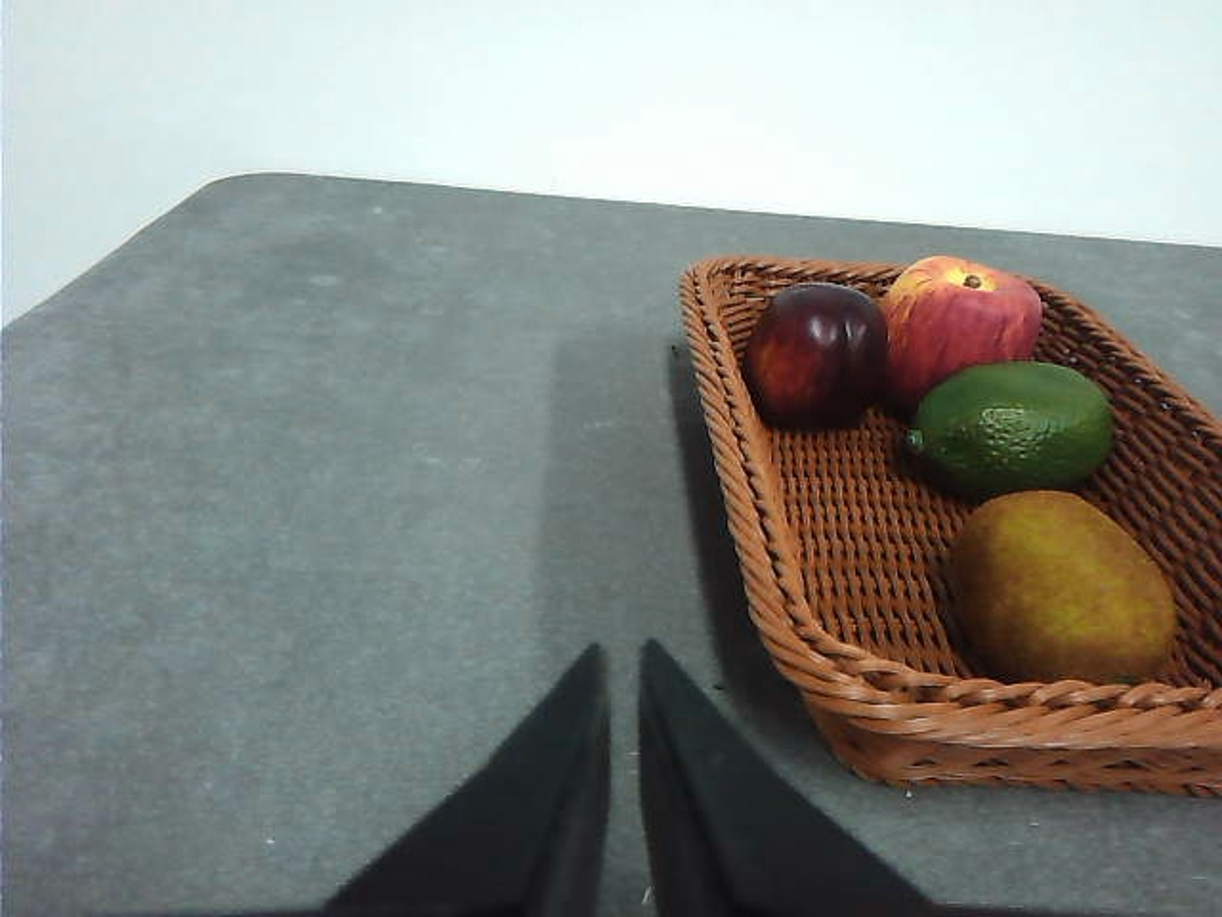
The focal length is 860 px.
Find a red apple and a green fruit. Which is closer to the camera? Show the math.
Red apple: at (957, 314), depth ≈ 37.0 cm
Green fruit: at (1003, 428), depth ≈ 33.1 cm
Compare the depths: 33.1 < 37.0
Closer: green fruit
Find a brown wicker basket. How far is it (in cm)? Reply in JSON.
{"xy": [842, 539], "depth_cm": 32.8}
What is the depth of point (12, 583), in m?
0.285
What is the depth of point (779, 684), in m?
0.274
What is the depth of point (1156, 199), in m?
0.722
